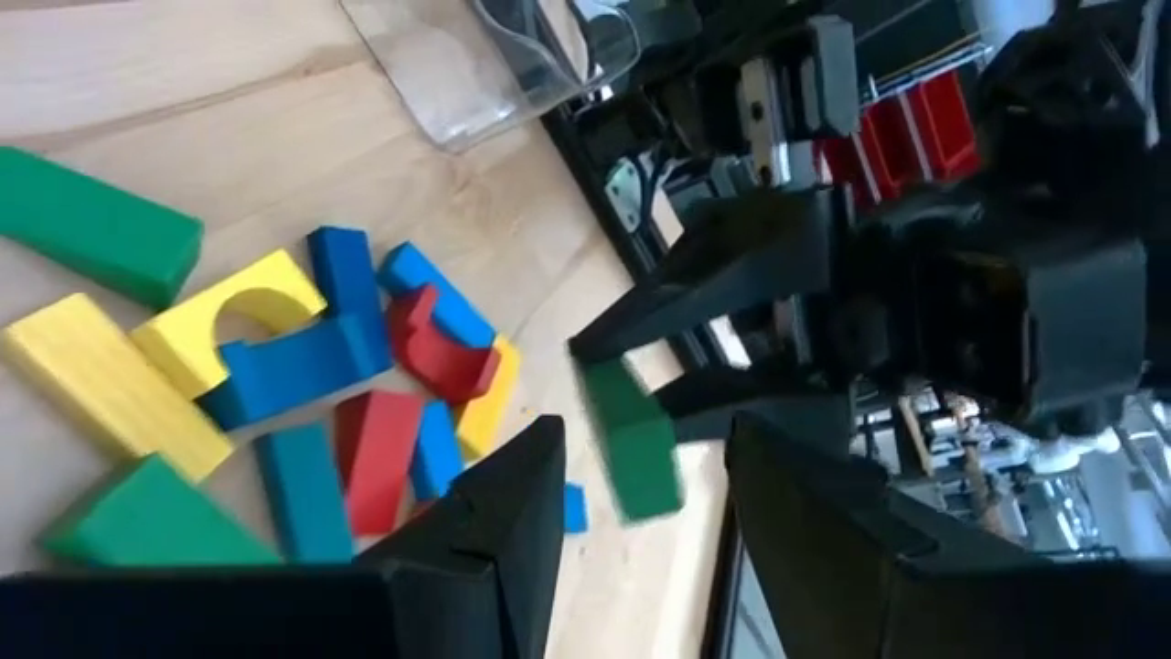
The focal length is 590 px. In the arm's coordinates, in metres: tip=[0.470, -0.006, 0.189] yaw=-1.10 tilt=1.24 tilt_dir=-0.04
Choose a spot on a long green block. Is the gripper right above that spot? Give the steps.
Long green block: at (632, 421)
Where the gripper would land: (156, 570)
Offset right in the image ≈ 0.016 m
Offset up in the image ≈ 0.012 m
Image right, in the arm's axes = (cos(yaw), sin(yaw)) = (cos(-1.10), sin(-1.10)) = (0.454, -0.891)
Image up, in the arm's axes = (-sin(yaw), cos(yaw)) = (0.891, 0.454)
Move = offset right · image right + offset up · image up = 0.016 · (0.454, -0.891) + 0.012 · (0.891, 0.454) = (0.018, -0.009) m
New position = tip + move = (0.470, -0.006) + (0.018, -0.009) = (0.488, -0.015) m
Length of the move = √(0.018² + (-0.009)²) = 0.02012 m
Lined up (within 0.02 m)? 0.02012 ≥ 0.02, so no
